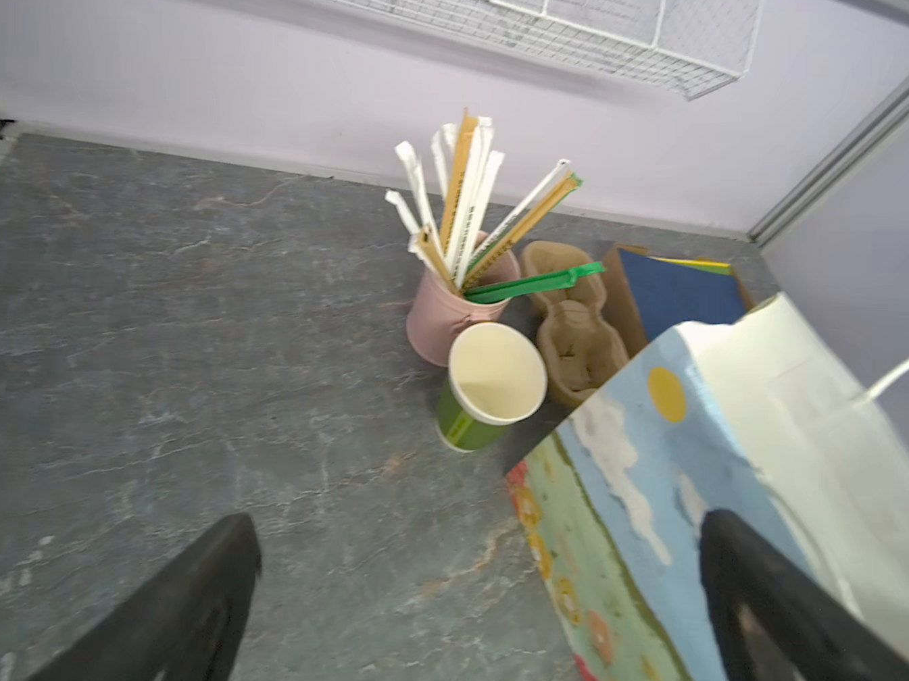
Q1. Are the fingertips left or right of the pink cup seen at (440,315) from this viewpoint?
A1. Right

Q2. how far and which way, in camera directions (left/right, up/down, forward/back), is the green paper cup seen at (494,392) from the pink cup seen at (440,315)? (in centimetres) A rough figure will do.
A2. 5 centimetres right / 6 centimetres down / 4 centimetres back

